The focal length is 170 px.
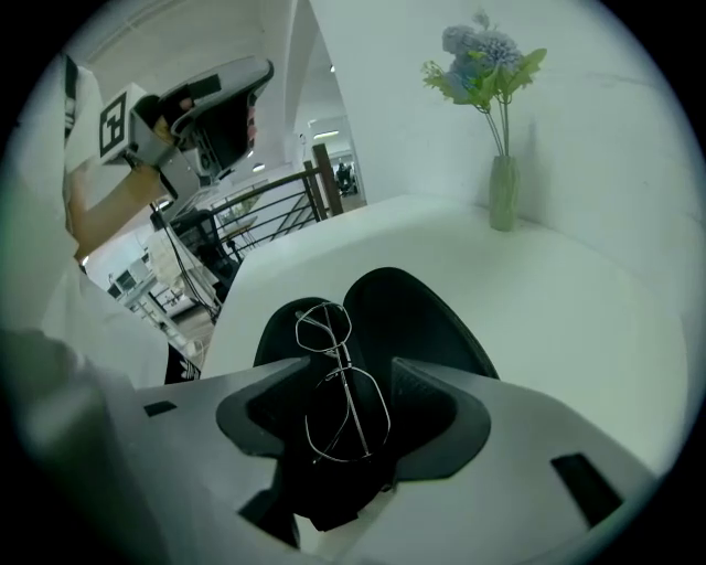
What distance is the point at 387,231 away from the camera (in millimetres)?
323

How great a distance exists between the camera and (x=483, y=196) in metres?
0.321

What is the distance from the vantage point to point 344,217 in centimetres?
47.0

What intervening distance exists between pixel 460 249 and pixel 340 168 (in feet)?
18.513

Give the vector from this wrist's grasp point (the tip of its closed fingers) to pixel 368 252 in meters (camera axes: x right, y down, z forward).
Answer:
(0.032, -0.097, 0.161)

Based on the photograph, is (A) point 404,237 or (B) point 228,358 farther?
(A) point 404,237

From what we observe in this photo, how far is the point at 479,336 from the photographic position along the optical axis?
4.52 inches

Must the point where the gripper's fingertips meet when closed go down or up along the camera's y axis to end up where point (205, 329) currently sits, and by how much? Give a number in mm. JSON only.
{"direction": "down", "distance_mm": 492}

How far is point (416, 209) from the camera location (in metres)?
0.402

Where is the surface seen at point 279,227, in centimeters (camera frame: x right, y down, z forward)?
(-101.2, -70.5, 212.2)

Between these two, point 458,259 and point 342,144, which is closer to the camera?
point 458,259

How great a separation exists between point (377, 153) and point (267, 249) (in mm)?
637

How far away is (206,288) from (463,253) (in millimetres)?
1496

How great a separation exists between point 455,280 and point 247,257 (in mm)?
477

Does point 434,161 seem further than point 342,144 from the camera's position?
No

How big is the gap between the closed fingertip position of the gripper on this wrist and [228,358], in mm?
143

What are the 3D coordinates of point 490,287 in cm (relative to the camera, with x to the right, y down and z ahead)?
(14.8, 0.9, 15.0)

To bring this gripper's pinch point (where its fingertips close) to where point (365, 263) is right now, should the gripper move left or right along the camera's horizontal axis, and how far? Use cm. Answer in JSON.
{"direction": "right", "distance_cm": 2.5}

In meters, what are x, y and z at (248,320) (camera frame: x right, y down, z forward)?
(-0.138, 0.055, 0.196)

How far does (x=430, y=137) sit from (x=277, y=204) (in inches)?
90.40

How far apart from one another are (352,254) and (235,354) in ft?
0.713

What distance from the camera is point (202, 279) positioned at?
0.984 m

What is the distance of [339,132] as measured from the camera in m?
4.037

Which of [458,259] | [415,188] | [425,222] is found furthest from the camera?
[415,188]

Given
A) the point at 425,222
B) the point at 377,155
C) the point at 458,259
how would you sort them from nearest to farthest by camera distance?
the point at 458,259 → the point at 425,222 → the point at 377,155

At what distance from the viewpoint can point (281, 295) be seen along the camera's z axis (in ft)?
0.741

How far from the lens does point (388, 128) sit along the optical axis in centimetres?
49.3
